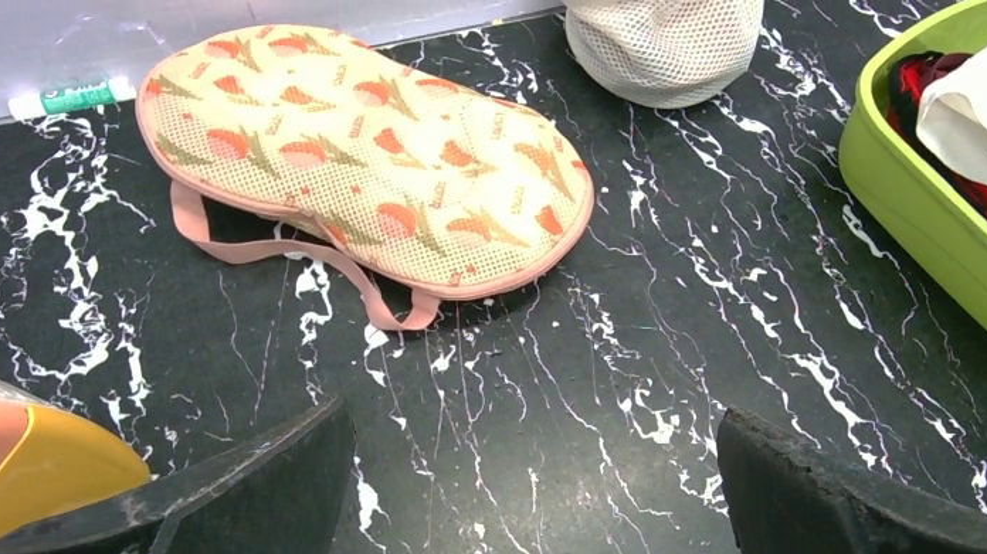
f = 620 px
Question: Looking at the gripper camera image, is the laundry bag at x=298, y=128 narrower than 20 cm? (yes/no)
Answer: Yes.

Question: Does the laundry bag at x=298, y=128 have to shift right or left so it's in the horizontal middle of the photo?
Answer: right

